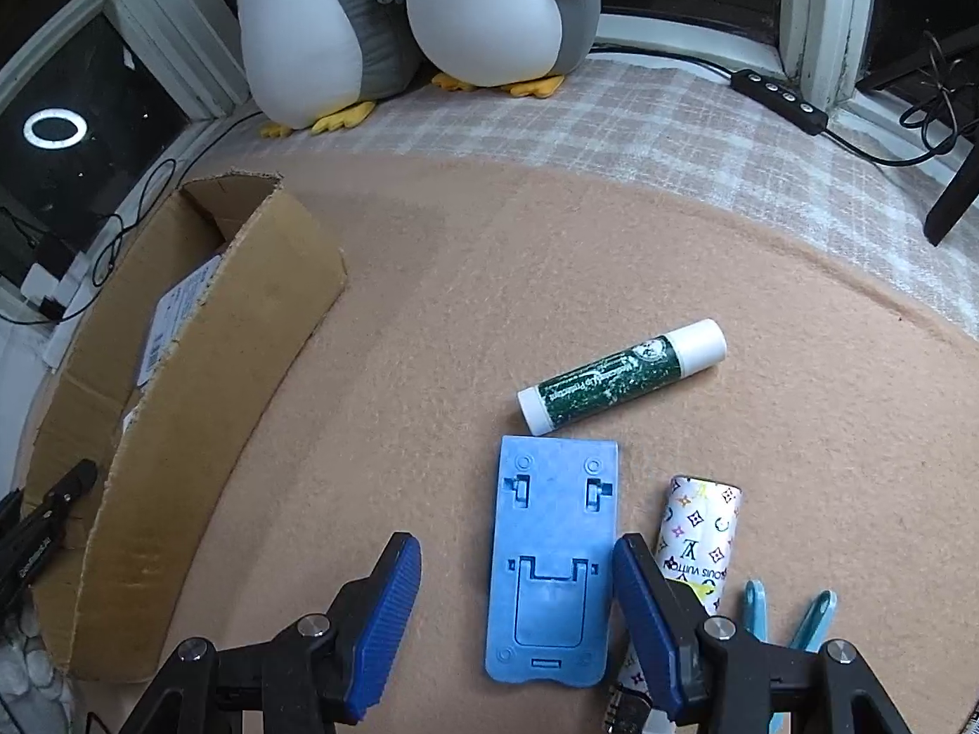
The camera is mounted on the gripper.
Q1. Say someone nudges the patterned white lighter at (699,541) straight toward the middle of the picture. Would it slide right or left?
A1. Left.

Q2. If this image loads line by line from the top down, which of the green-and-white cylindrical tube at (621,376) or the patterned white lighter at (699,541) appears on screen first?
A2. The green-and-white cylindrical tube.

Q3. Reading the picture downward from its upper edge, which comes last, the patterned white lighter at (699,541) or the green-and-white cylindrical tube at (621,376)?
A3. The patterned white lighter.

